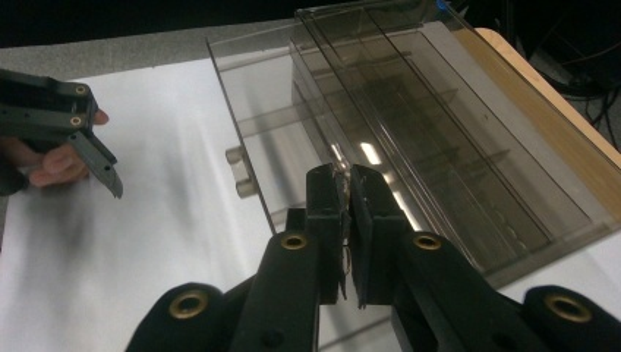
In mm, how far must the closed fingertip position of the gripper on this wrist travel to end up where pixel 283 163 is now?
191

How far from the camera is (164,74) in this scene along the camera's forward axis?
347mm

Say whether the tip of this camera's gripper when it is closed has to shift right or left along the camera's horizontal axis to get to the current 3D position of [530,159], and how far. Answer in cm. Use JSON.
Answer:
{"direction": "right", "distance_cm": 15.7}

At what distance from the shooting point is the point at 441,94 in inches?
11.52

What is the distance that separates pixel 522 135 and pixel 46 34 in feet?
4.862

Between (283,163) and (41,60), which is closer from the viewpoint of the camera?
(283,163)

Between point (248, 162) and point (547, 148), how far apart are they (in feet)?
0.689

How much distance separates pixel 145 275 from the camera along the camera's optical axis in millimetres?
240

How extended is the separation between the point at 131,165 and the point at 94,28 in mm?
1180

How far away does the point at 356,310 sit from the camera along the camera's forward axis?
237mm

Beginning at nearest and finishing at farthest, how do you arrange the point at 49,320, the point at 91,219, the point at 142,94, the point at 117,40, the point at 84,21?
the point at 49,320, the point at 91,219, the point at 142,94, the point at 84,21, the point at 117,40

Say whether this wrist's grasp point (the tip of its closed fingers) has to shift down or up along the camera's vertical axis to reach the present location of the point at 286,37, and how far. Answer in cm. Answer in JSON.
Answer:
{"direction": "up", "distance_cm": 12.0}

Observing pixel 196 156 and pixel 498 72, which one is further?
pixel 196 156

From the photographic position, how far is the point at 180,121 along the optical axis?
0.317 meters

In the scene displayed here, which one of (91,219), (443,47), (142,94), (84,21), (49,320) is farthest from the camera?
(84,21)

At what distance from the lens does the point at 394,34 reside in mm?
297

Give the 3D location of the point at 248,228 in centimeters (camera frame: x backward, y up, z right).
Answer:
(-26.5, -4.4, -5.1)

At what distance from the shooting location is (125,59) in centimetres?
115.9

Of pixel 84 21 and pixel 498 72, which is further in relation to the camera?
pixel 84 21

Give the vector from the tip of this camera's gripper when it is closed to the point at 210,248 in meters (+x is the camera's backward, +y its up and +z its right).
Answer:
(-0.141, -0.052, -0.088)

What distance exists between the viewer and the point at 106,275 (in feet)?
0.780

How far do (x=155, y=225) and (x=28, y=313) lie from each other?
0.098 metres

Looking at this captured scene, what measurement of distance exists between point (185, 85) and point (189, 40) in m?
1.041

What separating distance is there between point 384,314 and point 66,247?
250mm

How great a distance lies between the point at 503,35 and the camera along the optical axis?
3.888ft

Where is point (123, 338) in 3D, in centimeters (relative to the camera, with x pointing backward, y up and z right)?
(-21.8, -11.2, -12.8)

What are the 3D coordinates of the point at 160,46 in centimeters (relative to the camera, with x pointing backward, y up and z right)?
(-120.2, 49.1, -56.8)
